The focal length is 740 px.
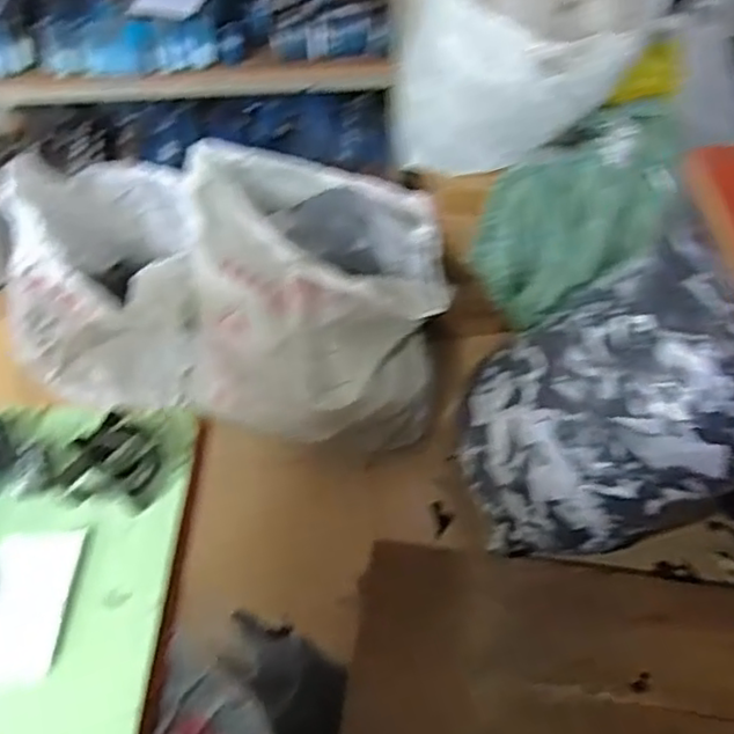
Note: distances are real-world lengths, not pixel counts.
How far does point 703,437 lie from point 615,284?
320mm

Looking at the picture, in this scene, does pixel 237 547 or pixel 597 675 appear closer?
pixel 597 675

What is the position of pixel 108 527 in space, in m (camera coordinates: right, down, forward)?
(-0.302, 0.186, 0.865)

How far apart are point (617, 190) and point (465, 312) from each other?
49.2 cm

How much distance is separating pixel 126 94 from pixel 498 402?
1066 millimetres

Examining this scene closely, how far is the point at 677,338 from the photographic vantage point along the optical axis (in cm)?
128.0

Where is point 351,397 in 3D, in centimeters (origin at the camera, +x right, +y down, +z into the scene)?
(-3.6, 6.4, 162.8)

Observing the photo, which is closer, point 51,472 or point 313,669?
point 51,472

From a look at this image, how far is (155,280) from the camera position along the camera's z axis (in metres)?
1.66

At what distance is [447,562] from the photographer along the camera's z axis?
144.4cm

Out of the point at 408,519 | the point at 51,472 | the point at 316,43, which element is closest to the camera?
the point at 51,472

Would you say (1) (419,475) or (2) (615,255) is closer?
(2) (615,255)

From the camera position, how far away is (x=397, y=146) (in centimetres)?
164.9

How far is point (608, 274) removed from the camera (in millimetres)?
1481

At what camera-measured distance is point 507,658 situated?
4.606 feet

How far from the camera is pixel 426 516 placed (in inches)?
67.60

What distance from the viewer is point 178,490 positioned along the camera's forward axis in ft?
2.97

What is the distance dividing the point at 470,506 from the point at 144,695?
1.03 meters

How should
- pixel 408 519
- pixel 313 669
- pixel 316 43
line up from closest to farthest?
1. pixel 313 669
2. pixel 316 43
3. pixel 408 519

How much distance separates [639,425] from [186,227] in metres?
1.03

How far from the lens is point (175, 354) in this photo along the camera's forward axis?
6.453 feet

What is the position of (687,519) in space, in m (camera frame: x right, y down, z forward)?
(0.679, 0.320, 1.673)

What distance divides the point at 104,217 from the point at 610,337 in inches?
46.39
